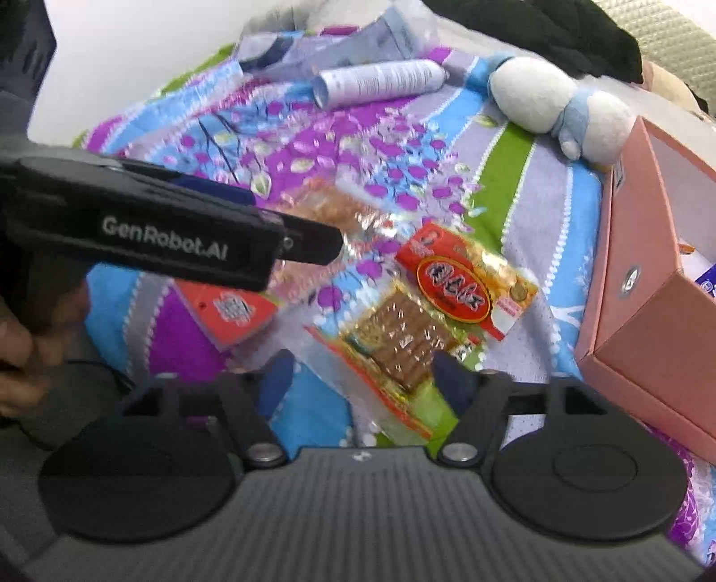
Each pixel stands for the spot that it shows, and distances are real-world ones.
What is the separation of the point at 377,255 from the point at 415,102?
0.314 meters

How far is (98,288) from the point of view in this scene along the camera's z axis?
0.240m

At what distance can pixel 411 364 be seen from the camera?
199 mm

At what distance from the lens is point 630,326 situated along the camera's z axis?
14.6 centimetres

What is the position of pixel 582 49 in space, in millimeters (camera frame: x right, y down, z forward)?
(572, -590, 570)

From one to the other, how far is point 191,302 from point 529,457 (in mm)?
230

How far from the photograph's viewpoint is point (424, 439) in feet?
0.582

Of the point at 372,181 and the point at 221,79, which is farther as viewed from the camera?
the point at 221,79

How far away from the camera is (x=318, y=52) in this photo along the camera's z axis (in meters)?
0.387

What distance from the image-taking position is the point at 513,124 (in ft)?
1.364

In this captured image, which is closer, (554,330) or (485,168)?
(554,330)

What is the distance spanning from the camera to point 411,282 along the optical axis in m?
0.234

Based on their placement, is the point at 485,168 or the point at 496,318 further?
the point at 485,168

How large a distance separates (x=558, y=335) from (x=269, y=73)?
502 mm

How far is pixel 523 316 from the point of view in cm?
22.6

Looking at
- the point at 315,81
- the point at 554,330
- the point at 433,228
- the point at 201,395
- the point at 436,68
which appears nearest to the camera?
the point at 201,395

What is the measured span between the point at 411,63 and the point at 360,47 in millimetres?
87

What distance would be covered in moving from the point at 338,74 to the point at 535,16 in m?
0.579

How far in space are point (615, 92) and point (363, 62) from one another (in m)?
0.586

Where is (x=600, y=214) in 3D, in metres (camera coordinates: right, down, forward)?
(0.273, -0.071, 0.308)

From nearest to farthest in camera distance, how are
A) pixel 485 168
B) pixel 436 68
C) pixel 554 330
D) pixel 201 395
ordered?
pixel 201 395
pixel 554 330
pixel 485 168
pixel 436 68

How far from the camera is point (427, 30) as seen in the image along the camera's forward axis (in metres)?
0.429

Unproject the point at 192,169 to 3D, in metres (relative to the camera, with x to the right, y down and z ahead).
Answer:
(-0.178, -0.111, 0.300)
